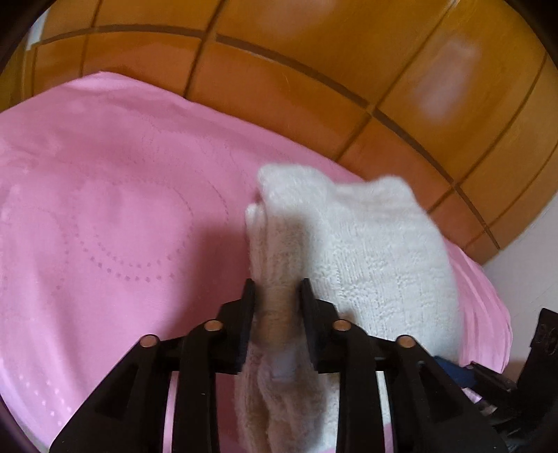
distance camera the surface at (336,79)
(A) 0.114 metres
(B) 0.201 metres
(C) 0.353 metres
C
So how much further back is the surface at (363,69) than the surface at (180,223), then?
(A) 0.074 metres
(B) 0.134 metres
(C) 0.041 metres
B
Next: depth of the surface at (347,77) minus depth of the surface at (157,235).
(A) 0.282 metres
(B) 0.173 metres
B
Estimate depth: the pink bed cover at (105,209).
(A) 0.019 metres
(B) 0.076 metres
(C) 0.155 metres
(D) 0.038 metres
C
